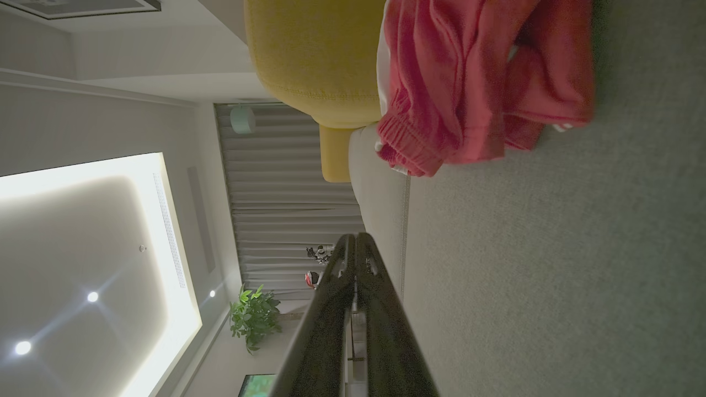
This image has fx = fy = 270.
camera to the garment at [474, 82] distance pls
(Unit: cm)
13.6 centimetres
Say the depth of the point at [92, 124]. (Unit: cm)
208.2 centimetres
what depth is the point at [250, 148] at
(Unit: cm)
378.7 centimetres
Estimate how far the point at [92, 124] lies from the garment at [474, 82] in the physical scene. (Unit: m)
2.974 metres
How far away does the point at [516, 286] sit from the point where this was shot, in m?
0.177 metres
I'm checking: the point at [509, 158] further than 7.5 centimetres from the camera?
Yes
